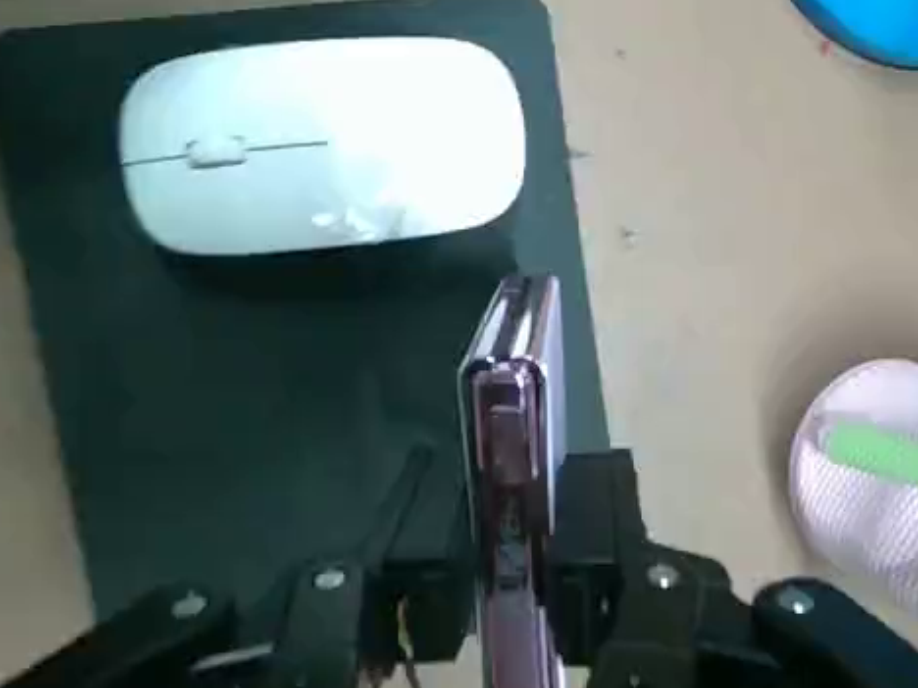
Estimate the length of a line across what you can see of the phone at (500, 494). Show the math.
Actual span ≈ 1.3 cm
Edges: (468, 495), (553, 494)
Span in pixels = √((553 − 468)² + (495 − 494)²) = 85 px
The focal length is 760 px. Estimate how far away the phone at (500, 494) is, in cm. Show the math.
Distance from the camera = focal length × actual span / span in pixels = 760 × 1.3 / 85 = 11.6 cm
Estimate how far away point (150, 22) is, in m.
0.219
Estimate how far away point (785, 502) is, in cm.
28.1
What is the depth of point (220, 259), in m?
0.227
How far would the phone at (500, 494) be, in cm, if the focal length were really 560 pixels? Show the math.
Distance from the camera = focal length × actual span / span in pixels = 560 × 1.3 / 85 = 8.6 cm
